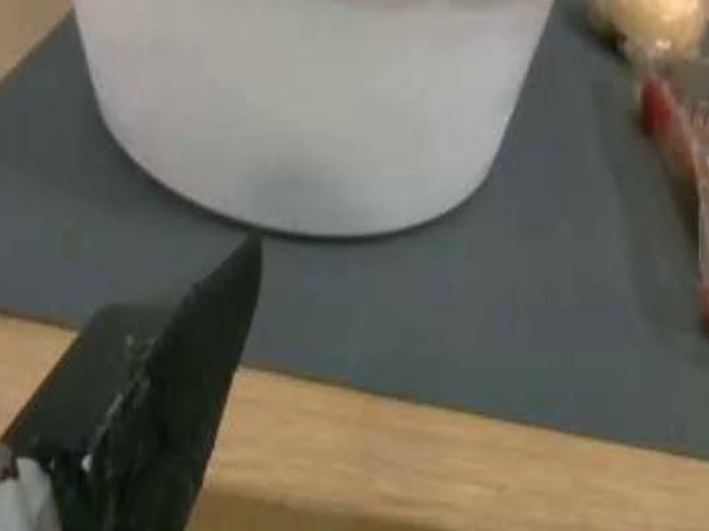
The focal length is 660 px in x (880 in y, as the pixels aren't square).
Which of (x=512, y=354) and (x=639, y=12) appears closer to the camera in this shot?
(x=512, y=354)

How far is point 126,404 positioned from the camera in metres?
0.09

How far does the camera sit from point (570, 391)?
0.763 feet

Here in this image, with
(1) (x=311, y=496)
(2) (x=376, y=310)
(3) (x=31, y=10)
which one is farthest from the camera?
(3) (x=31, y=10)

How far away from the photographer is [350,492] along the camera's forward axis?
20.1 centimetres

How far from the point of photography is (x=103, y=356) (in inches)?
3.78

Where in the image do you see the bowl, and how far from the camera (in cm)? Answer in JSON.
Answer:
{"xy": [313, 56], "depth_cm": 22.8}

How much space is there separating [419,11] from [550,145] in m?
0.15

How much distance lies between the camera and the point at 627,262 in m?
0.28

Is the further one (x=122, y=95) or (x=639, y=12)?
(x=639, y=12)

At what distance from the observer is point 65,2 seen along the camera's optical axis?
0.37 meters

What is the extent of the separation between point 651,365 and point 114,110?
0.751 feet

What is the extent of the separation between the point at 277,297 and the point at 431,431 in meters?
0.07

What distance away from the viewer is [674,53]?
1.282 feet

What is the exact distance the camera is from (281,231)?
0.888 feet

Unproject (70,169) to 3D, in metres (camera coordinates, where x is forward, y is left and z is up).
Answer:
(0.280, 0.110, 0.029)

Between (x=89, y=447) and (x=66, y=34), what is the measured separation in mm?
306

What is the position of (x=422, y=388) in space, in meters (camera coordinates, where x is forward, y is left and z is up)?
(0.227, -0.024, -0.032)
